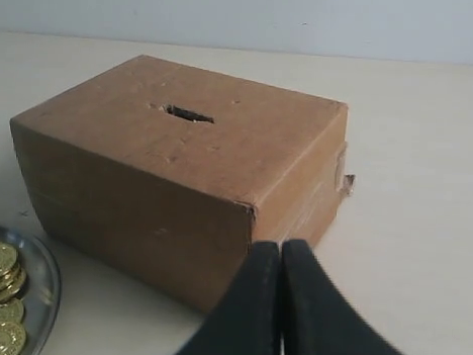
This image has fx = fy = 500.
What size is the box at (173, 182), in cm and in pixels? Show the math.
True size ≈ 23.4 cm
Edges: (14, 144), (332, 221)
Size in the image = sqrt((332 - 14)^2 + (221 - 144)^2) = 327 px
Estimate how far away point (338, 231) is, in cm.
39.3
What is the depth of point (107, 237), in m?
0.341
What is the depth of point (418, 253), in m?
0.372
